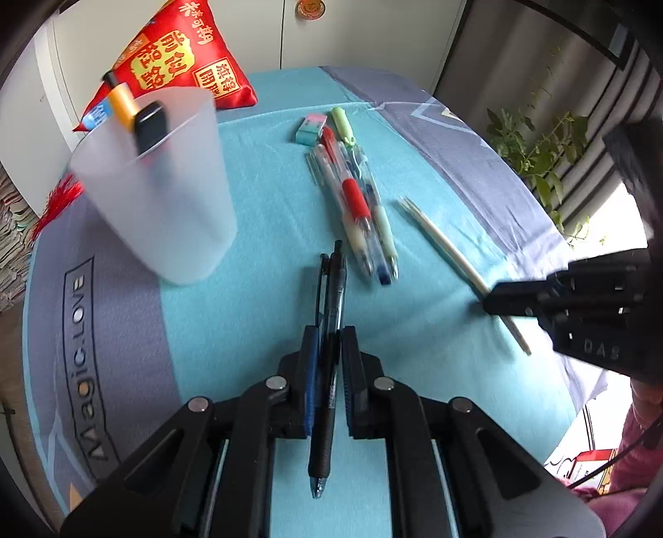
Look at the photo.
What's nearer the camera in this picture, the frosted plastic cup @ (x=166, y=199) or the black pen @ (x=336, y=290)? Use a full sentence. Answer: Comparing how far the frosted plastic cup @ (x=166, y=199) and the black pen @ (x=336, y=290) are from the camera, the nearer is the frosted plastic cup.
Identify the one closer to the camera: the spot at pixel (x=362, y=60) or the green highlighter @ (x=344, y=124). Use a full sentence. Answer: Depth-wise, of the spot at pixel (x=362, y=60) and the green highlighter @ (x=344, y=124), the nearer is the green highlighter @ (x=344, y=124).
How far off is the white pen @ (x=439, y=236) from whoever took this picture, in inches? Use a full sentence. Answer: The estimated depth of the white pen @ (x=439, y=236) from the camera is 6.8 inches.
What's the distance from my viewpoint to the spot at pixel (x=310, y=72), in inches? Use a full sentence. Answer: Looking through the camera, the spot at pixel (x=310, y=72) is about 12.3 inches away.
